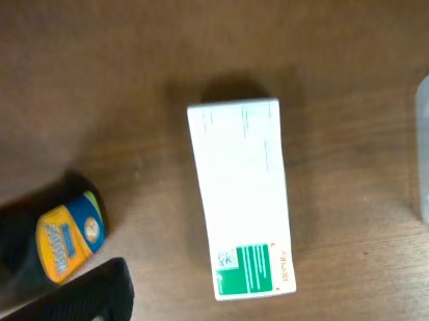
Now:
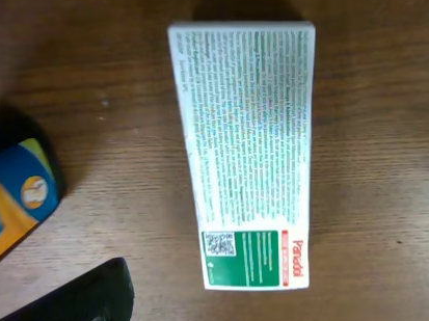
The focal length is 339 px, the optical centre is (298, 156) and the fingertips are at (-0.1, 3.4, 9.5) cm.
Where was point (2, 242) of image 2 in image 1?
[73, 262]
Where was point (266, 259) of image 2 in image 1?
[261, 267]
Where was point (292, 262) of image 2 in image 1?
[281, 268]
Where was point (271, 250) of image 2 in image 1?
[264, 260]
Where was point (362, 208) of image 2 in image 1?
[332, 227]
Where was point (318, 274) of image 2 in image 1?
[305, 286]
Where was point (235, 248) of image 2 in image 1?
[237, 260]
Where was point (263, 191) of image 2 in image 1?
[255, 214]
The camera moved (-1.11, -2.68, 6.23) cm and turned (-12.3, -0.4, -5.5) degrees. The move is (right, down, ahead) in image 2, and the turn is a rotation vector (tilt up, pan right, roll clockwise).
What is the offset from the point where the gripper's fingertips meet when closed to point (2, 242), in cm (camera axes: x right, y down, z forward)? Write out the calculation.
Match in image 1: (73, 262)
Lens distortion: small
With the camera's turn undone = (73, 262) rotated by (12.3, 0.4, 5.5) degrees = (79, 165)
Disparity in x = 79 - 2 = 77 px
Pixels from centre = 79 - 298 = -219 px
Depth = (focal length * move right - pixels from centre * move ahead) / disparity = (339 * (-1.11) - (-219) * 6.23) / 77 = (-376.29 - (-1364.37)) / 77 = 988.08 / 77 = 12.8 cm
Right of the camera = (x - centre x) * depth / focal length = (2 - 298) * 12.8 / 339 = -11.2 cm
Down from the camera = (y - centre y) * depth / focal length = (242 - 156) * 12.8 / 339 = 3.2 cm
Offset = (right, down, depth) - fingertips = (-11.2, 3.2, 12.8) - (-0.1, 3.4, 9.5) = (-11.1, -0.2, 3.3) cm
Between the fingers? no
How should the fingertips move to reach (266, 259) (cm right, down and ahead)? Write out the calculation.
Match in image 1: (261, 267)
Lens distortion: small
With the camera's turn undone = (261, 267) rotated by (12.3, 0.4, 5.5) degrees = (258, 187)
Disparity in y = 187 - 259 = -72 px
Pixels from centre = 187 - 156 = 31 px
Depth = (focal length * move down - pixels from centre * move ahead) / disparity = (339 * (-2.68) - 31 * 6.23) / (-72) = (-908.52 - 193.13) / (-72) = -1101.65 / (-72) = 15.3 cm
Right of the camera = (x - centre x) * depth / focal length = (266 - 298) * 15.3 / 339 = -1.4 cm
Down from the camera = (y - centre y) * depth / focal length = (259 - 156) * 15.3 / 339 = 4.6 cm
Offset = (right, down, depth) - fingertips = (-1.4, 4.6, 15.3) - (-0.1, 3.4, 9.5) = (-1.3, 1.2, 5.8) cm
Between the fingers? no
